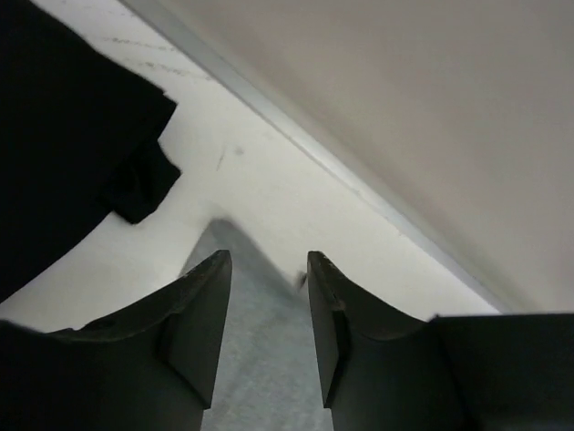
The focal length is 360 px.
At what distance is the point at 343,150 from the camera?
379mm

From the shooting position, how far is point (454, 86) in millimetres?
271

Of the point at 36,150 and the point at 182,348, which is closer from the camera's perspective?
the point at 182,348

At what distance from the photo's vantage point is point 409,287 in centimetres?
40.8

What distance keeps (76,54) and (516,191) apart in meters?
0.376

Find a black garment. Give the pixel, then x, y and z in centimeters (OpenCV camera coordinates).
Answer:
[57, 133], at (-13.8, -4.9, 20.9)

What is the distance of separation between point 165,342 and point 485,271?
0.505 m

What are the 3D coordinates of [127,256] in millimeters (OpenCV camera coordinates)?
(-116, 30, 254)

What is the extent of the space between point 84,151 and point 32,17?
84mm

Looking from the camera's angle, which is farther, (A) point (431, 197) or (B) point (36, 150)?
(A) point (431, 197)

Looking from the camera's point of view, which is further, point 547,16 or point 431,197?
point 431,197

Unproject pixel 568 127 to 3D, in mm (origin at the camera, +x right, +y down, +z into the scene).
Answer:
(204, -64, 262)

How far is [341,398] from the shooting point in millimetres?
73

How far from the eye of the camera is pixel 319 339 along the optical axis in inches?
4.02

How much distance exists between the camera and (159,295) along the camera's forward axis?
3.72 inches

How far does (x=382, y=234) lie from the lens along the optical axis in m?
0.400

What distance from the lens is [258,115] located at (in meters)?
0.342

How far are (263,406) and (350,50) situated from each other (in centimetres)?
29.5
